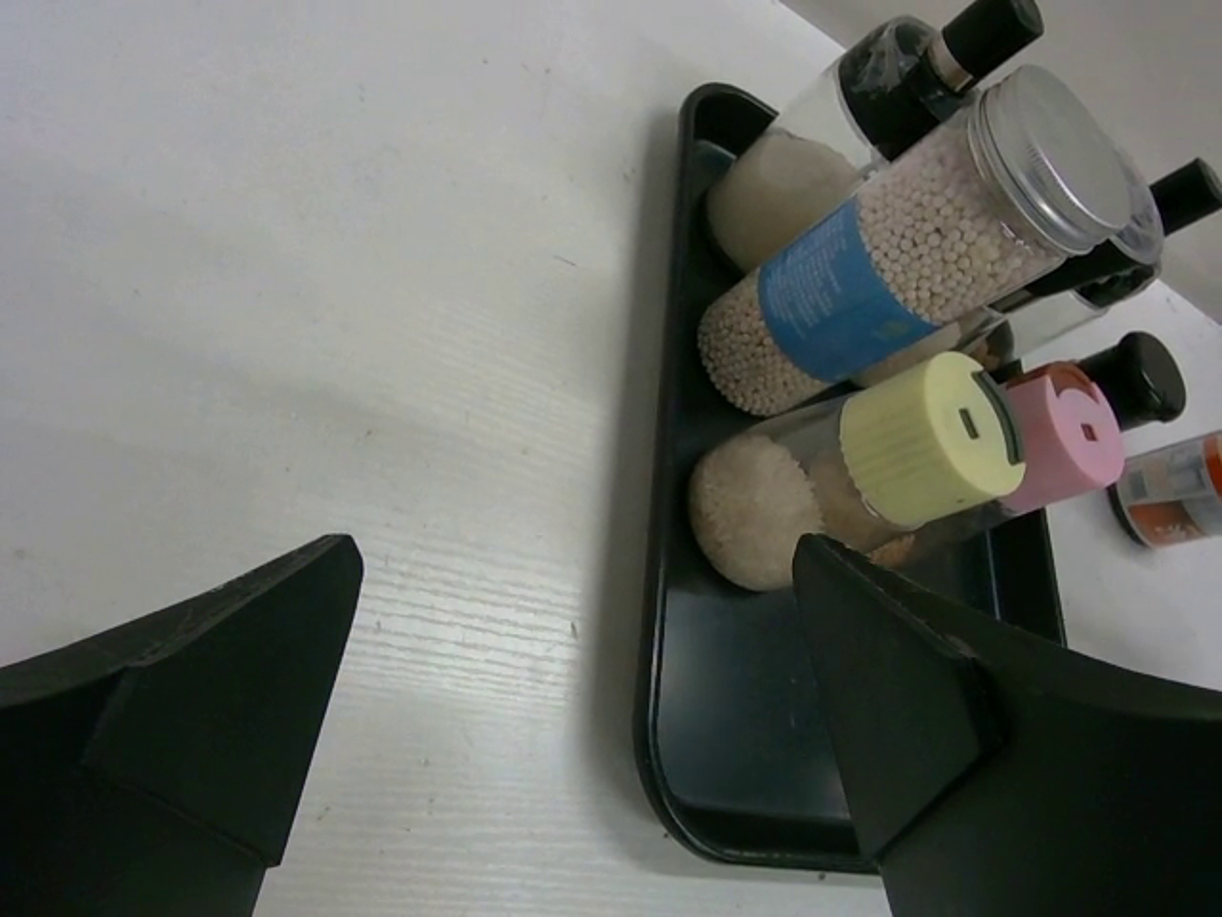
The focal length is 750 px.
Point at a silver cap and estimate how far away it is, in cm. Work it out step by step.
Pixel: (1037, 138)
Edges: (993, 88), (1113, 234)
Apparent size = sqrt((1113 - 993)^2 + (234 - 88)^2) = 189 px
True size ≈ 5.5 cm
Depth = focal length * true size / apparent size = 750 * 5.5 / 189 = 21.8 cm
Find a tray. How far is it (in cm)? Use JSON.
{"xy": [736, 765], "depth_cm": 26.6}
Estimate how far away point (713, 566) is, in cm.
28.6
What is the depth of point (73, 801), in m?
0.072
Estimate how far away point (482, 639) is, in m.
0.234
